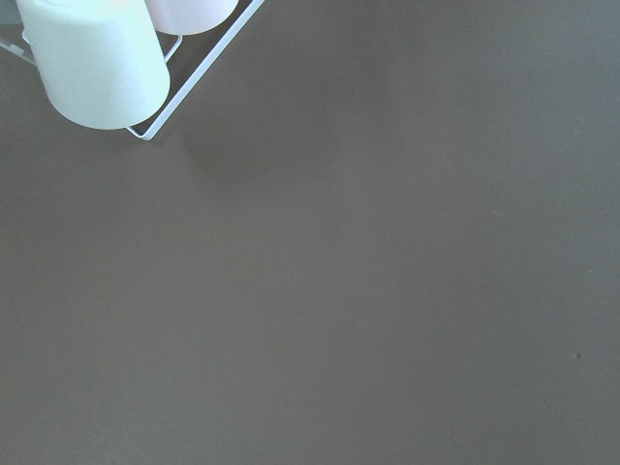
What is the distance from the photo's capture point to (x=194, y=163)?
0.34 meters

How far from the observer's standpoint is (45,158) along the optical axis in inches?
13.55

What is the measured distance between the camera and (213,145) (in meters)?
0.34

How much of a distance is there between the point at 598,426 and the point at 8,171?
50.2cm

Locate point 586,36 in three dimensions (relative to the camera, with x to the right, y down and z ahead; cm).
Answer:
(21.1, -15.2, 34.2)

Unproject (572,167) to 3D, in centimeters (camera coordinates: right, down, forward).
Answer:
(20.1, -5.2, 34.6)

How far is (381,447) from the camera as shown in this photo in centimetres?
35.1

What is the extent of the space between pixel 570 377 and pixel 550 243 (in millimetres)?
107

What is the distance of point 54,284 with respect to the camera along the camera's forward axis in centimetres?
34.8

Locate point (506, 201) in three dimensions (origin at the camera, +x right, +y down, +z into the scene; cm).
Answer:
(15.1, -2.6, 34.7)

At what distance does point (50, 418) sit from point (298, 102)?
31.0 centimetres

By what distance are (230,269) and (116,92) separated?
15.5 cm

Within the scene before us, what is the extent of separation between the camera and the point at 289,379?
35.0 centimetres

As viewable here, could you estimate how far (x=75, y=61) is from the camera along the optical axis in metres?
0.22

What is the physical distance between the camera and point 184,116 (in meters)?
0.34

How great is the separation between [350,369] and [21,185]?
290 millimetres

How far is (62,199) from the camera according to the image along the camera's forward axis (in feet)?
1.13

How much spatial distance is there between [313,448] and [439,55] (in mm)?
316
